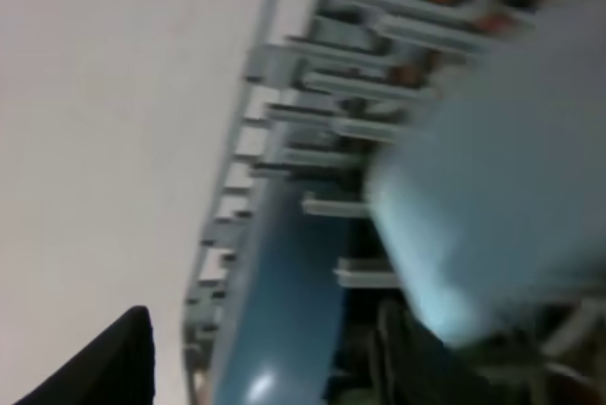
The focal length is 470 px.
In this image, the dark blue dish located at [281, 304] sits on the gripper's right.
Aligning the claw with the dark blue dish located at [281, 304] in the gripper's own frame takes 14 mm to the right and 104 mm down.
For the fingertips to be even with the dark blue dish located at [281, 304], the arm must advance 134 mm.
